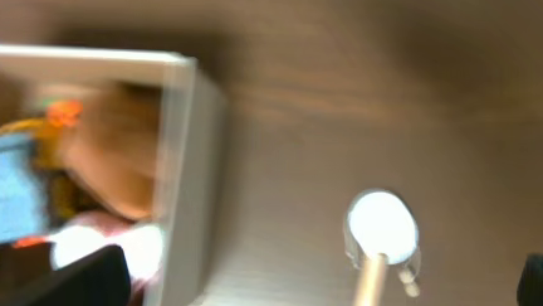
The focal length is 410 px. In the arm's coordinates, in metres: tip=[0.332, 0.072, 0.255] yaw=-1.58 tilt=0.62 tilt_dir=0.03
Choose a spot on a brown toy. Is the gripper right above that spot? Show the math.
Brown toy: pixel (107, 147)
Going straight down, the gripper lands at: (330, 232)
Offset right in the image ≈ -0.152 m
Offset up in the image ≈ 0.058 m
Image right, in the arm's axes = (cos(yaw), sin(yaw)) = (cos(-1.58), sin(-1.58)) = (-0.009, -1.000)
Image up, in the arm's axes = (-sin(yaw), cos(yaw)) = (1.000, -0.009)
Move = offset right × image right + offset up × image up = -0.152 × (-0.009, -1.000) + 0.058 × (1.000, -0.009) = (0.059, 0.151) m
Target = tip + move = (0.332, 0.072) + (0.059, 0.151) = (0.391, 0.223) m
Distance to move = √(0.059² + 0.151²) = 0.162 m
Lined up (within 0.02 m)? 0.162 ≥ 0.02, so no
